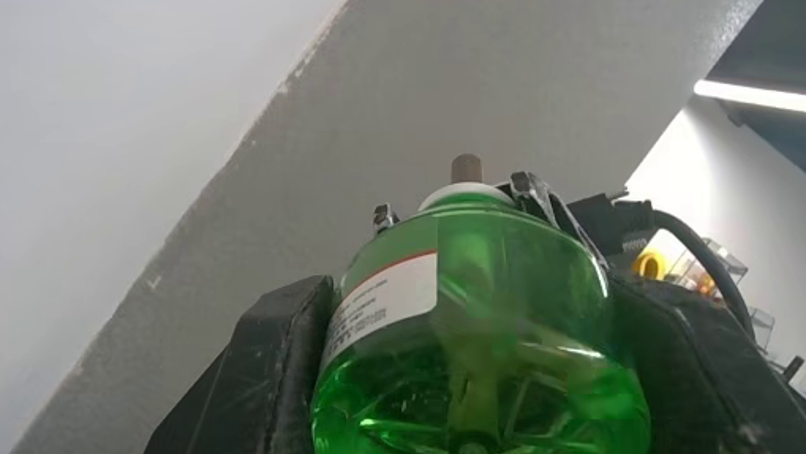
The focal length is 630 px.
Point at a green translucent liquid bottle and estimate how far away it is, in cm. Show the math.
Position in the image: (481, 415)
Opposite edges: (313, 424), (608, 329)
Size in pixels = sqrt((608 - 313)**2 + (424 - 329)**2) = 310 px
Physical size ~ 3.9 cm
Depth = focal length * physical size / size in pixels = 630 * 3.9 / 310 = 7.9 cm
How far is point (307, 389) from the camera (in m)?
0.08
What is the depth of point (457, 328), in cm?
7.1
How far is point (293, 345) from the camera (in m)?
0.08
